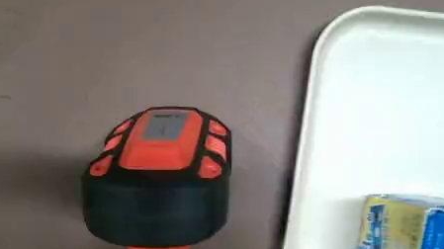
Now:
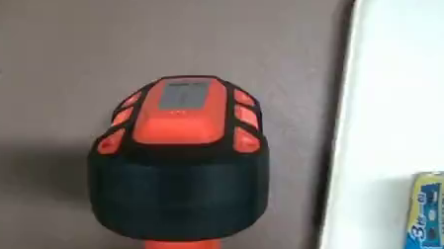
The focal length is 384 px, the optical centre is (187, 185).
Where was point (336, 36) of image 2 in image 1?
[300, 76]
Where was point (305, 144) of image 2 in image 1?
[271, 168]
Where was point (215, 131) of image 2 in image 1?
[186, 159]
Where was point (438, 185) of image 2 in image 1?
[382, 206]
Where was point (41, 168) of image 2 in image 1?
[43, 182]
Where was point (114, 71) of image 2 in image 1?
[109, 100]
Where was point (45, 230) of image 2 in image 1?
[46, 236]
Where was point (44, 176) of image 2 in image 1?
[46, 189]
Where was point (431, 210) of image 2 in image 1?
[377, 228]
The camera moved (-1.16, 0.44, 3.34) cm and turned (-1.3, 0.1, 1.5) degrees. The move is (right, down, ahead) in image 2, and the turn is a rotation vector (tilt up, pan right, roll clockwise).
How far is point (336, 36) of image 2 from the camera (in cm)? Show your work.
Match in image 1: (300, 76)
Lens distortion: small
With the camera's turn undone = (300, 76) rotated by (1.3, -0.1, -1.5) degrees = (297, 64)
Disparity in x = 297 − 336 = -39 px
Pixels from centre = 297 − 187 = 110 px
Depth = (focal length × move right − pixels from centre × move ahead) ÷ disparity = (384 × (-1.16) − 110 × 3.34) ÷ (-39) = (-445.44 − 367.4) ÷ (-39) = -812.84 ÷ (-39) = 20.8 cm
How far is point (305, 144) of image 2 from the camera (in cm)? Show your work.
Match in image 1: (271, 168)
Lens distortion: small
With the camera's turn undone = (271, 168) rotated by (1.3, -0.1, -1.5) degrees = (270, 157)
Disparity in x = 270 − 305 = -35 px
Pixels from centre = 270 − 187 = 83 px
Depth = (focal length × move right − pixels from centre × move ahead) ÷ disparity = (384 × (-1.16) − 83 × 3.34) ÷ (-35) = (-445.44 − 277.22) ÷ (-35) = -722.66 ÷ (-35) = 20.6 cm
